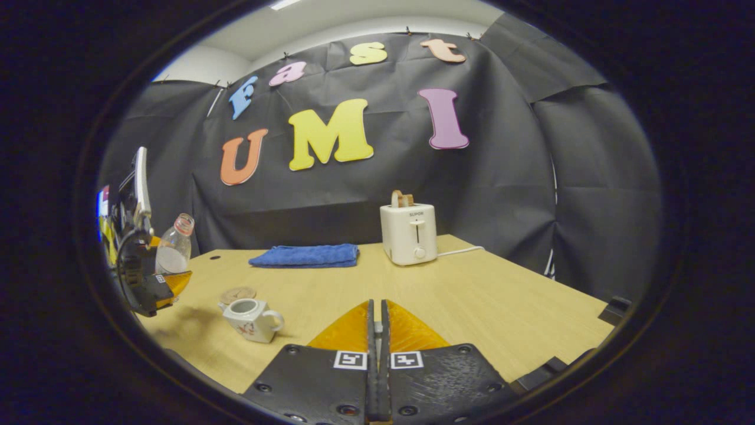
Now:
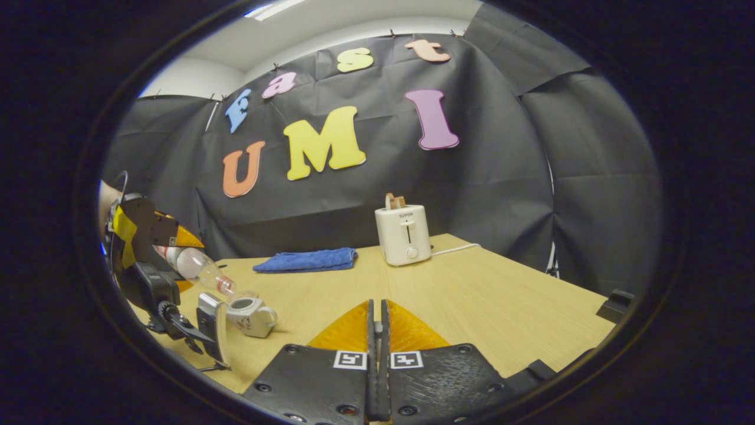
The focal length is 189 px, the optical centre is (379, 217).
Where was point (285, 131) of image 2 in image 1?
[291, 120]
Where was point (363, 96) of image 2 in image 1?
[374, 90]
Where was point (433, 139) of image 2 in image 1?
[444, 138]
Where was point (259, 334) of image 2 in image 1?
[263, 339]
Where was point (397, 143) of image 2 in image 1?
[406, 140]
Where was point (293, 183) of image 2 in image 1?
[295, 174]
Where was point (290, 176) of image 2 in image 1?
[292, 166]
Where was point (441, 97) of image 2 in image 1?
[454, 97]
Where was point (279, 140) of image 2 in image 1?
[283, 128]
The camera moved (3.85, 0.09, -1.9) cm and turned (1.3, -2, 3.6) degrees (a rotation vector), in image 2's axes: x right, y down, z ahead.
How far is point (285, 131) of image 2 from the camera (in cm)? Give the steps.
Match in image 1: (291, 120)
Lens distortion: too large to triangulate
Depth by eye ≈ 76.4 cm
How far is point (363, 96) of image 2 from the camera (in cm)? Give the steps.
Match in image 1: (374, 90)
Lens distortion: too large to triangulate
Depth by eye ≈ 70.6 cm
